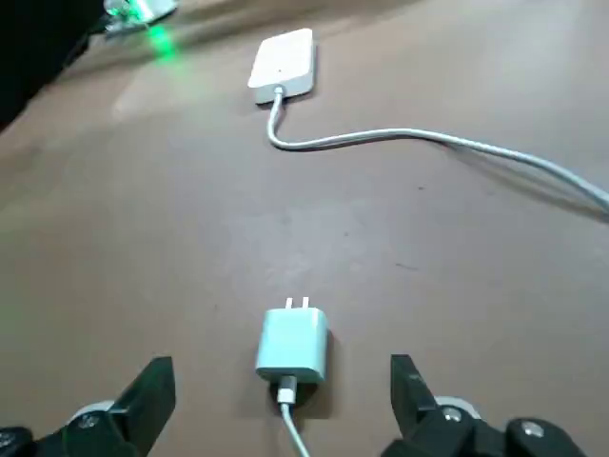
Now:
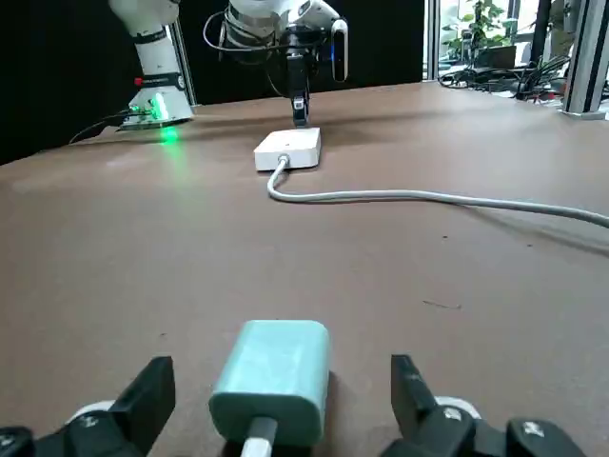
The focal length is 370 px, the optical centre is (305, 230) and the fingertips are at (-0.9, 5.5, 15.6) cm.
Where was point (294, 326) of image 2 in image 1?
[301, 315]
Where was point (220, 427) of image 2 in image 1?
[264, 378]
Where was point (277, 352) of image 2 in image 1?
[292, 337]
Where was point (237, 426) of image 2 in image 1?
[273, 378]
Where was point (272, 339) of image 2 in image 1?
[288, 326]
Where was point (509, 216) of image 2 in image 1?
[484, 155]
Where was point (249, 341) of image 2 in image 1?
[271, 328]
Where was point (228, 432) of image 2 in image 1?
[270, 381]
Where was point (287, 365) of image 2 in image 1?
[299, 347]
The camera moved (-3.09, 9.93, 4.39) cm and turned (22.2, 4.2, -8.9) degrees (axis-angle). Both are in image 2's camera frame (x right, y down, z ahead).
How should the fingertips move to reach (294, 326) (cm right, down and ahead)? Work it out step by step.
In image 1: (301, 315)
Lens distortion: small
With the camera's turn undone = (301, 315) rotated by (-22.2, -4.2, 8.9) degrees = (242, 486)
Parallax in y = 486 - 326 = 160 px
Pixels from centre = 486 - 230 = 256 px
Depth = (focal length * move down - pixels from centre * move ahead) / parallax = (370 * 9.93 - 256 * 4.39) / 160 = (3674.1 - 1123.84) / 160 = 2550.26 / 160 = 15.9 cm
Right of the camera = (x - centre x) * depth / focal length = (294 - 305) * 15.9 / 370 = -0.5 cm
Down from the camera = (y - centre y) * depth / focal length = (326 - 230) * 15.9 / 370 = 4.1 cm
From the fingertips = (right, down, depth) - fingertips = (-0.5, 4.1, 15.9) - (-0.9, 5.5, 15.6) = (0.4, -1.4, 0.3) cm
Between the fingers? maybe
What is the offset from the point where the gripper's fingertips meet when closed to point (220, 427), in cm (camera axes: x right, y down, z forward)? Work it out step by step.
In image 1: (264, 378)
Lens distortion: small
With the camera's turn undone = (264, 378) rotated by (-22.2, -4.2, 8.9) degrees = (177, 577)
Parallax in y = 577 - 427 = 150 px
Pixels from centre = 577 - 230 = 347 px
Depth = (focal length * move down - pixels from centre * move ahead) / parallax = (370 * 9.93 - 347 * 4.39) / 150 = (3674.1 - 1523.33) / 150 = 2150.77 / 150 = 14.3 cm
Right of the camera = (x - centre x) * depth / focal length = (220 - 305) * 14.3 / 370 = -3.3 cm
Down from the camera = (y - centre y) * depth / focal length = (427 - 230) * 14.3 / 370 = 7.6 cm
From the fingertips = (right, down, depth) - fingertips = (-3.3, 7.6, 14.3) - (-0.9, 5.5, 15.6) = (-2.4, 2.1, -1.3) cm
Between the fingers? no
